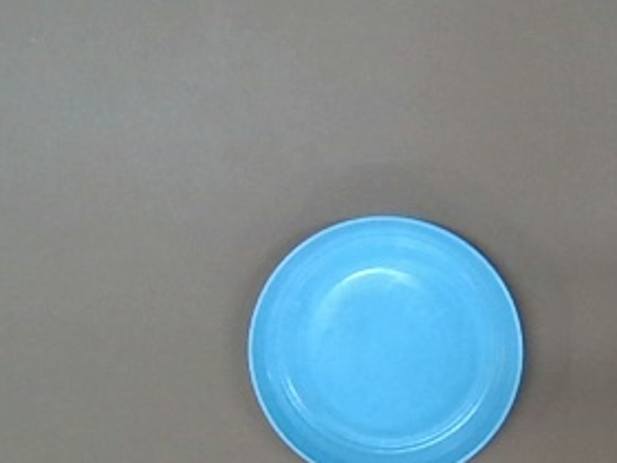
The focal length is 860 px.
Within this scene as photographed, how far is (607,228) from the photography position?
2.003 feet

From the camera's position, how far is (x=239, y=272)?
0.654m

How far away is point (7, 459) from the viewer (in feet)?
2.270

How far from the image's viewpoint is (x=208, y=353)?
0.661m

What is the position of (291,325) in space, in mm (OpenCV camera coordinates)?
(-11, 70, 642)

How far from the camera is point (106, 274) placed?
2.195ft

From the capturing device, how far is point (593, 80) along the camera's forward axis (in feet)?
1.987

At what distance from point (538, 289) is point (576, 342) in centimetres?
4.9

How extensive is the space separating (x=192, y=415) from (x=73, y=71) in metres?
0.272

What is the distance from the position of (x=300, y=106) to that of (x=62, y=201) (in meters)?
0.193

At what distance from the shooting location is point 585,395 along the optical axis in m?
0.621

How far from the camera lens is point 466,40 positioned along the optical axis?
618 millimetres

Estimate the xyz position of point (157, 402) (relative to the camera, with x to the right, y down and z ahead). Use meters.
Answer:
(-0.113, 0.131, 0.670)

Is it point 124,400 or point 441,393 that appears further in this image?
point 124,400

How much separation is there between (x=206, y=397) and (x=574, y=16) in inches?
15.56

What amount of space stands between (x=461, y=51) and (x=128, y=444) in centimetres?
39.0

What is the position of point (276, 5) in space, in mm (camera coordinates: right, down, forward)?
(-21, -164, 637)

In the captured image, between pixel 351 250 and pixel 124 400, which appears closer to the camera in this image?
pixel 351 250

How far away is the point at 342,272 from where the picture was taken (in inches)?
25.06

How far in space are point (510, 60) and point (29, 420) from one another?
0.456m
